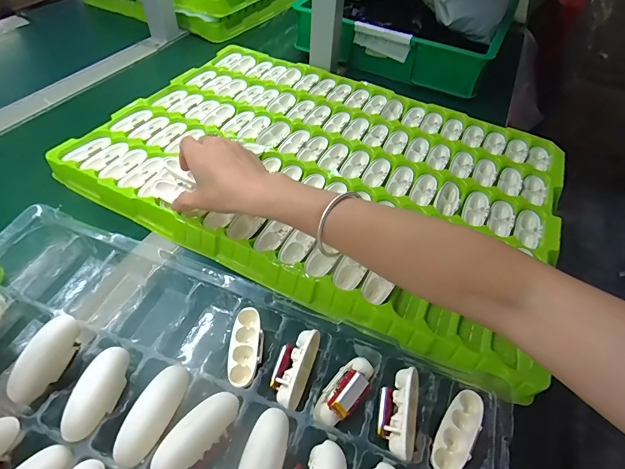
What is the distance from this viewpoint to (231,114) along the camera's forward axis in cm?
54.0

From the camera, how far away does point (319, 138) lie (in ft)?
1.670

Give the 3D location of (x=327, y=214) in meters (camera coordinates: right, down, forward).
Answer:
(0.012, -0.016, 0.284)

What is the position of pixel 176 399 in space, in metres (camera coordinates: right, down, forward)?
(-0.099, 0.120, 0.260)

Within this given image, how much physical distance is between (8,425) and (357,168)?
0.410 meters

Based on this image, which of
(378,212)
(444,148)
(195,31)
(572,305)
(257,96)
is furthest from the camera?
(195,31)

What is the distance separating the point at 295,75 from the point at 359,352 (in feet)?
1.625

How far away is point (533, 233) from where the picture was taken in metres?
0.411

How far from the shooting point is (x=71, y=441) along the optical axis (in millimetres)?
238

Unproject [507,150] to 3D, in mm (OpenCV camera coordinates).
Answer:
(287, -124, 529)

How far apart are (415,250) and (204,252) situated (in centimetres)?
22.4

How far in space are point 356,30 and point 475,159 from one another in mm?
322

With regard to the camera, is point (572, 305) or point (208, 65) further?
point (208, 65)

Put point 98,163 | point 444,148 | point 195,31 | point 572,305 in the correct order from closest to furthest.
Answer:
point 572,305 < point 98,163 < point 444,148 < point 195,31

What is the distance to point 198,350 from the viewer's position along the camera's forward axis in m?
0.291

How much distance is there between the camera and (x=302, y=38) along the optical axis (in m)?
0.684

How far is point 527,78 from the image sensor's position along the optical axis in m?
1.024

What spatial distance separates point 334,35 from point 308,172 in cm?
27.6

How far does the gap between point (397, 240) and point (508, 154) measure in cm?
36.0

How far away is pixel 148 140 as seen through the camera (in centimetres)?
48.2

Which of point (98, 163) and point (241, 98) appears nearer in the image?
point (98, 163)

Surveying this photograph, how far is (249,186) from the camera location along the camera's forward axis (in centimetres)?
30.5

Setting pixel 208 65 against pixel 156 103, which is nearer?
pixel 156 103
